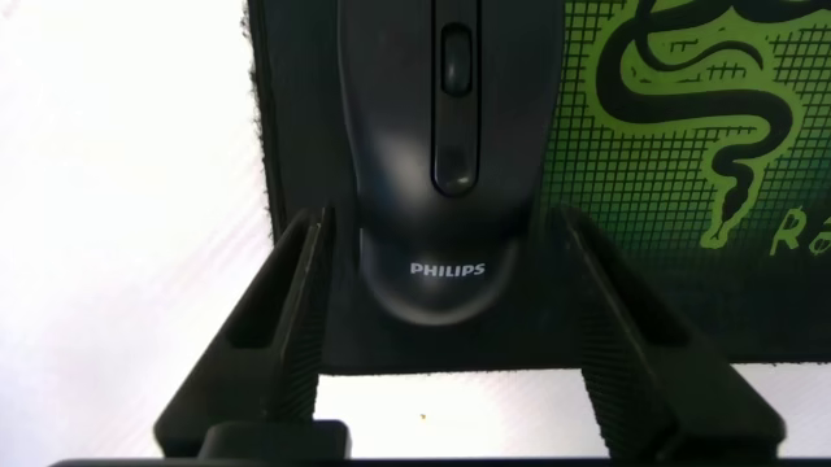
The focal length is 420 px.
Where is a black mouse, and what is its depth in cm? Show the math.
Pixel: (439, 143)
Opposite edges: (355, 162), (542, 162)
Apparent span = 542 - 355 = 187 px
Actual span: about 4.8 cm
Depth = focal length * actual span / apparent span = 420 * 4.8 / 187 = 10.8 cm
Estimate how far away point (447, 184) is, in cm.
10.3
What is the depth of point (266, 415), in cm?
6.9
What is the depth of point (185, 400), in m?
0.07
